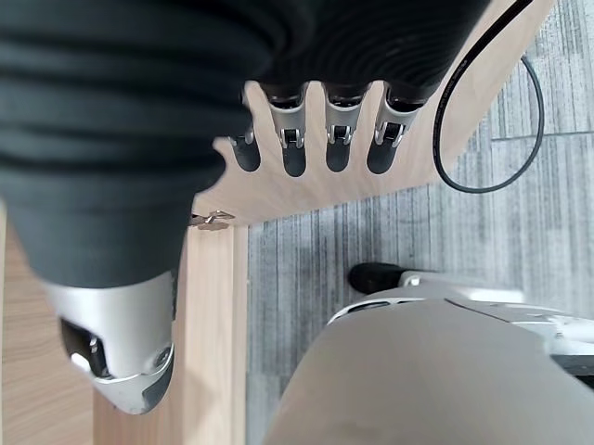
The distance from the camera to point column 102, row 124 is 1.9 in.
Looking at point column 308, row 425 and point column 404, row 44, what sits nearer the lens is point column 404, row 44.
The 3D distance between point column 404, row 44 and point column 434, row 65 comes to 0.6 in.
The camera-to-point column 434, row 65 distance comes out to 3.0 in.
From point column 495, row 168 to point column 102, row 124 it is 26.6 in.
